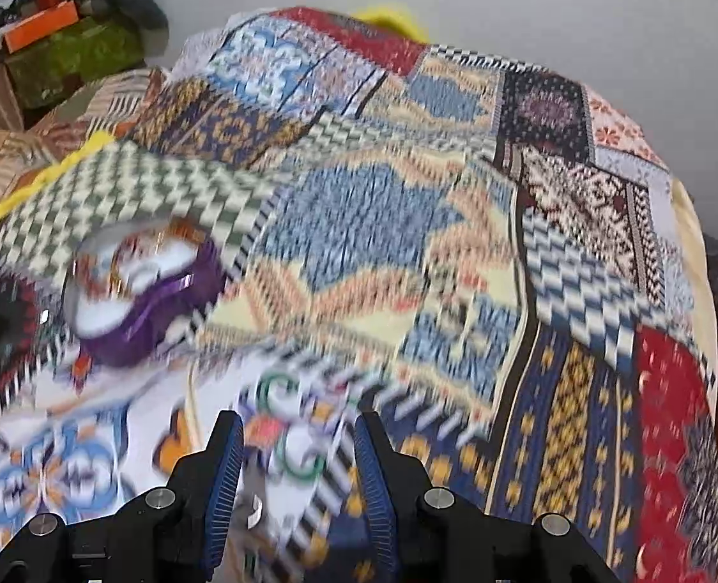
The surface at (72, 262) appears at a camera distance of 0.201 m.
Seen from the camera, of the surface at (153, 48) and the surface at (239, 388) the further one is the surface at (153, 48).
The surface at (72, 262) and the surface at (299, 385) are 0.171 m apart.
The z-distance from the camera to the surface at (299, 385) is 0.155 m.
Comparing the surface at (224, 162) with the surface at (331, 341), the object at greater depth is the surface at (224, 162).
By my estimate, the surface at (477, 422) is 0.162 m from the camera.
